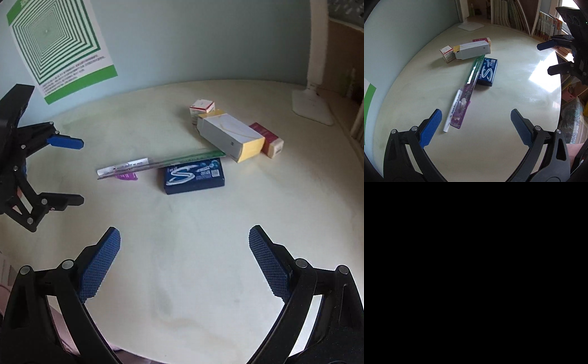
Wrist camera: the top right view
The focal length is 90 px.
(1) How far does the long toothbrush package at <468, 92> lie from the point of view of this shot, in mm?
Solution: Estimated at 212 mm.
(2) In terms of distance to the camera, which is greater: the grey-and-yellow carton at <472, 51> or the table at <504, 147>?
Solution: The grey-and-yellow carton is further away.
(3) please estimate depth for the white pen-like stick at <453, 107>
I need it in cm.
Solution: Roughly 20.6 cm from the viewpoint.
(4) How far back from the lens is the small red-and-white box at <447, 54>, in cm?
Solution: It's about 25.8 cm away.
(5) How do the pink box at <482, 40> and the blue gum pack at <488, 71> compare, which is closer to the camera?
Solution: The closer one is the blue gum pack.
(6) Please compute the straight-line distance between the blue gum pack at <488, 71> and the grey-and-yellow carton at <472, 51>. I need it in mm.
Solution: 87 mm or so.
